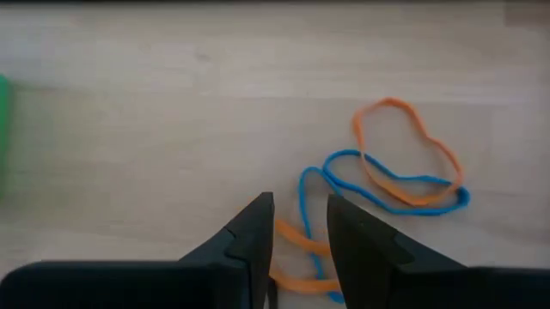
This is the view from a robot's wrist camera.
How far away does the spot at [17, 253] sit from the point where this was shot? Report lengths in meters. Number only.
0.183
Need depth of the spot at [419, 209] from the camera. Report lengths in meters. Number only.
0.151
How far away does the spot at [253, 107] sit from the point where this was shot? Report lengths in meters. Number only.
0.170
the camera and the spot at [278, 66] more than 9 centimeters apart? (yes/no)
Yes
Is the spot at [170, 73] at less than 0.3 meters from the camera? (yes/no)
Yes
